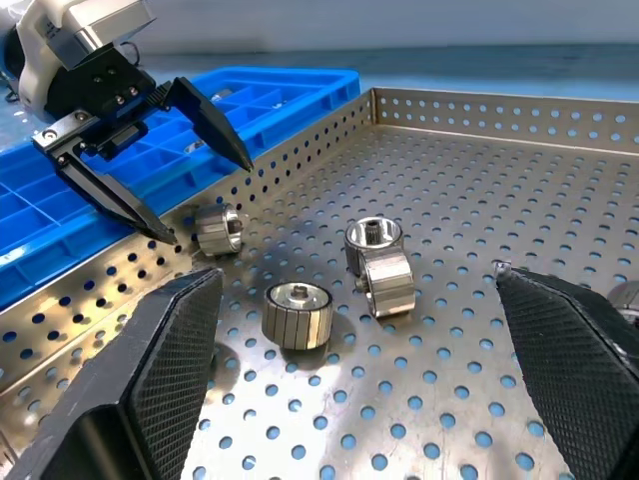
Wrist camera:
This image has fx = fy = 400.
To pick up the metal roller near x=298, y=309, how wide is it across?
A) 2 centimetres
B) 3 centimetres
B) 3 centimetres
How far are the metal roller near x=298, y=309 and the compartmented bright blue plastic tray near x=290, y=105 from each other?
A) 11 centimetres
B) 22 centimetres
B) 22 centimetres
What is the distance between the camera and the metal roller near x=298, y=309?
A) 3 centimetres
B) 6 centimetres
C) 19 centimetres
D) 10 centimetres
C) 19 centimetres
